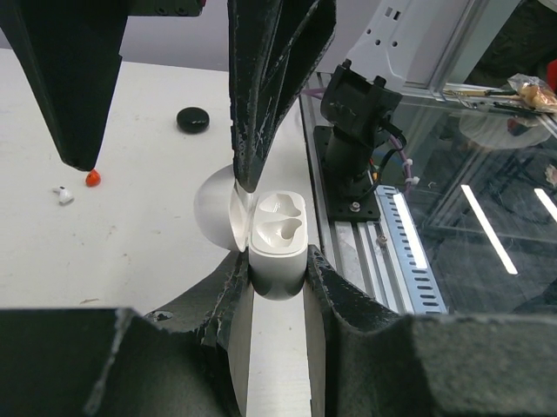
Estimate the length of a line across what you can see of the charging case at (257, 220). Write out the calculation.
Physical span ≈ 4.7 cm
Edge pixels: (214, 174), (304, 271)
Span in pixels = √((304 - 214)² + (271 - 174)²) = 132 px
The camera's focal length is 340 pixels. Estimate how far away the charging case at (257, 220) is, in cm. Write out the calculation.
Distance = focal length · physical span / span in pixels = 340 · 4.7 / 132 = 12.1 cm
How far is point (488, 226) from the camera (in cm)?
46.7
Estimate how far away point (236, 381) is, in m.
0.091
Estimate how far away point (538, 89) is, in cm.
71.4
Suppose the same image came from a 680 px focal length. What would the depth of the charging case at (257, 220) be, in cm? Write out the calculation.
Distance = focal length · physical span / span in pixels = 680 · 4.7 / 132 = 24.2 cm
